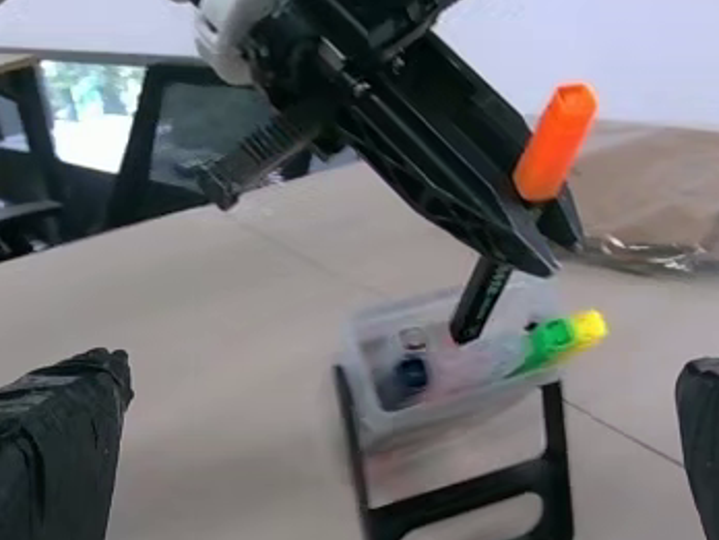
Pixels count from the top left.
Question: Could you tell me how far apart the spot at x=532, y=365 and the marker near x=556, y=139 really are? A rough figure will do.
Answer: 8 centimeters

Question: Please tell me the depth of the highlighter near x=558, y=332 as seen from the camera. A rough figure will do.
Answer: 23 centimeters

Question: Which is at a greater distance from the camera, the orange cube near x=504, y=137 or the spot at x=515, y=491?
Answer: I can't spot any orange cube.

